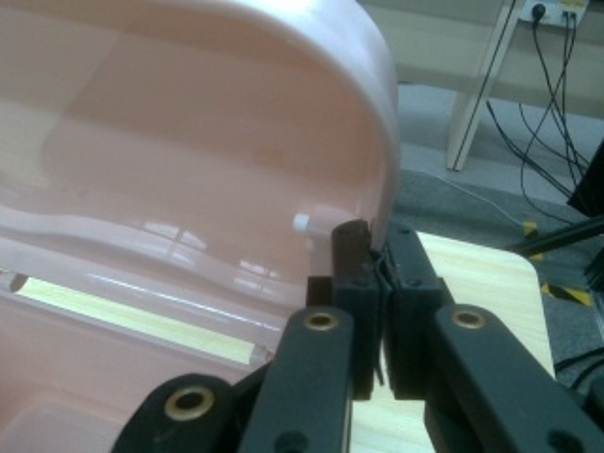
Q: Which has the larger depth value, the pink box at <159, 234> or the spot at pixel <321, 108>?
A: the pink box at <159, 234>
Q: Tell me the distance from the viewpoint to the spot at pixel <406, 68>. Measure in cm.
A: about 142.5 cm
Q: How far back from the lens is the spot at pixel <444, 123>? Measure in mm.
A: about 1830 mm
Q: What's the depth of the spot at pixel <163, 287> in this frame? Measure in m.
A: about 0.194 m
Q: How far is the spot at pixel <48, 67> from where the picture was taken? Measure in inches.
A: about 6.7 in
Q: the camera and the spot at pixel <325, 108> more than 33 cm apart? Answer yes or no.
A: no
